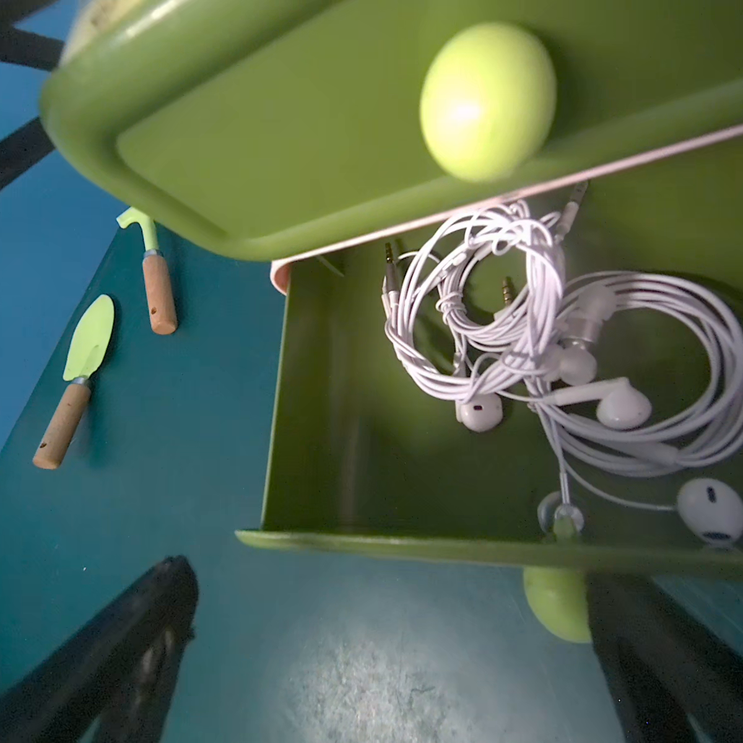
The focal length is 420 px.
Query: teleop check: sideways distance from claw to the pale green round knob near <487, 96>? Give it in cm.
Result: 1.8 centimeters right.
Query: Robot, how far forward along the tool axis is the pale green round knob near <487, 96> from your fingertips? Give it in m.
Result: Approx. 0.017 meters.
